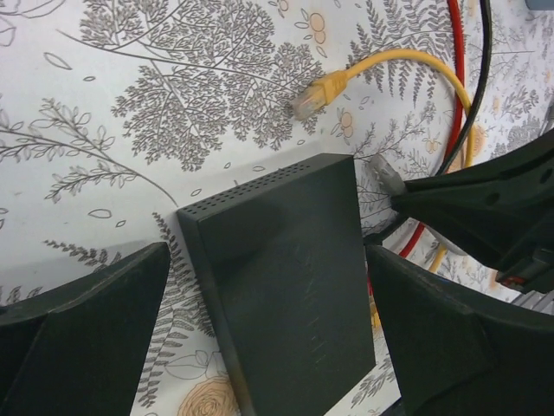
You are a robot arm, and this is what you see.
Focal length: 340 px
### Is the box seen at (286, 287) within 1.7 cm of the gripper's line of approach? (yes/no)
No

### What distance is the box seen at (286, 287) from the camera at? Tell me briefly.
I'd say 18.1 cm.

